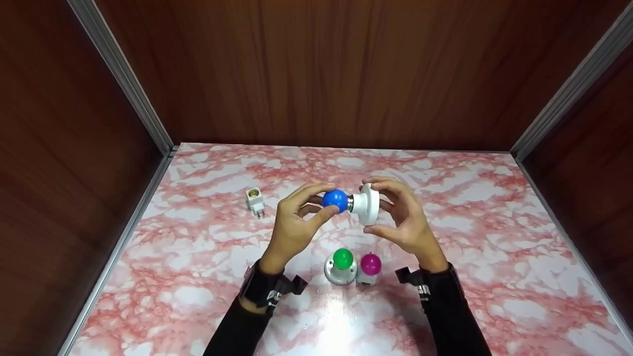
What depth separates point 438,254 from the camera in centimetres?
43.3

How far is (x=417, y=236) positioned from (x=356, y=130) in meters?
0.490

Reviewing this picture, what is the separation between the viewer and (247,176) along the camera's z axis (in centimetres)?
79.4

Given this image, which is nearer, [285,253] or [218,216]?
[285,253]

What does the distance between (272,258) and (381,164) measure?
53.3 cm

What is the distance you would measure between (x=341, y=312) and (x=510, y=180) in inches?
25.46

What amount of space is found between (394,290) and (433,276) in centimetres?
17.1

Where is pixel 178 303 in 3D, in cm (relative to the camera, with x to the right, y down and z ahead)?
(-28.9, 26.5, 56.3)

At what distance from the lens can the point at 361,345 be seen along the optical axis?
51.4 centimetres

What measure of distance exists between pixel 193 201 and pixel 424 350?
2.154ft

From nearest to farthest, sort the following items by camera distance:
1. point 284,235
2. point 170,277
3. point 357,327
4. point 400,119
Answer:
point 284,235 < point 357,327 < point 170,277 < point 400,119

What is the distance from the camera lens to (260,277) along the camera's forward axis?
40.5 cm

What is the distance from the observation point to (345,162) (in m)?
0.830

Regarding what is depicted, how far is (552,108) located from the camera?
2.448 ft

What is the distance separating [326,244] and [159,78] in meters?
0.637

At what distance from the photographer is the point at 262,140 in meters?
0.876

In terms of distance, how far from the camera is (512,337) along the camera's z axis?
0.525 metres

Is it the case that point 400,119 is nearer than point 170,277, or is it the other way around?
point 170,277

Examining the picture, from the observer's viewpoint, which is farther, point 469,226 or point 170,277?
point 469,226

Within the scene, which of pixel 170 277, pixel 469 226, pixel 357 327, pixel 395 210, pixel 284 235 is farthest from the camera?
pixel 469 226

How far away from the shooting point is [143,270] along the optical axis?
23.83 inches

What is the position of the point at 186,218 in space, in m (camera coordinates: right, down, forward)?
(-0.334, 0.101, 0.695)

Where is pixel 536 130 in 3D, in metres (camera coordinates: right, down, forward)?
(0.693, -0.154, 0.802)
